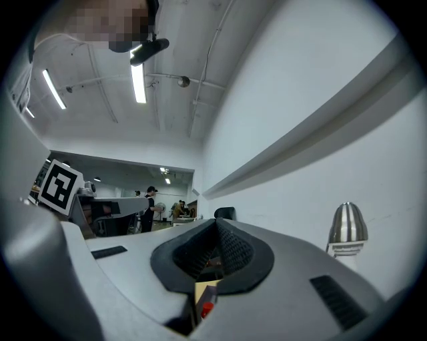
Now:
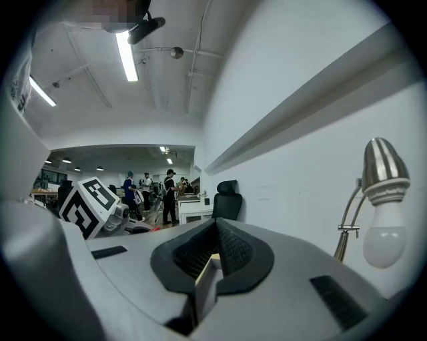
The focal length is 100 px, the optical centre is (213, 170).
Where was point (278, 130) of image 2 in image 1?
[274, 163]
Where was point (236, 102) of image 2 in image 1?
[235, 134]
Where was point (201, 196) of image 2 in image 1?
[198, 220]
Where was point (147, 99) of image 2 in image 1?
[152, 120]
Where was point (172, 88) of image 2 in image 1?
[177, 113]
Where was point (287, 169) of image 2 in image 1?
[282, 200]
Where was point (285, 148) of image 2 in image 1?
[280, 180]
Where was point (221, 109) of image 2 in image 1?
[221, 138]
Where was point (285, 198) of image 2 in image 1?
[280, 228]
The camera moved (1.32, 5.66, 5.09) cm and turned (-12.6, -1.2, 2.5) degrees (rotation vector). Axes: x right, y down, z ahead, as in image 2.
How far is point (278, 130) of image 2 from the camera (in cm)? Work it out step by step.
Match in image 1: (274, 163)
Lens distortion: too large to triangulate
Estimated depth ~ 61.6 cm
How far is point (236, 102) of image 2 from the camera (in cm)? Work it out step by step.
Match in image 1: (235, 134)
Lens distortion: too large to triangulate
Estimated depth ~ 87.8 cm
